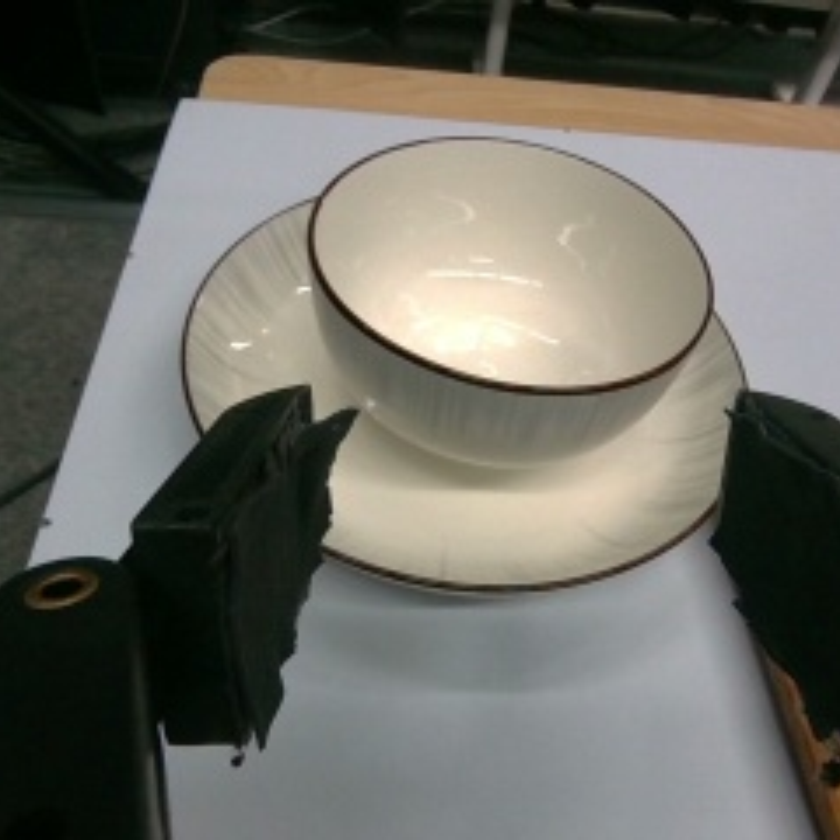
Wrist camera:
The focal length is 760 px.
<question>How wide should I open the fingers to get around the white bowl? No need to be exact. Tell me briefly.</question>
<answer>Measured across, the white bowl comes to 4 inches.</answer>
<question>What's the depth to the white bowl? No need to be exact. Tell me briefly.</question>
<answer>The white bowl sits 11 inches from the camera.</answer>
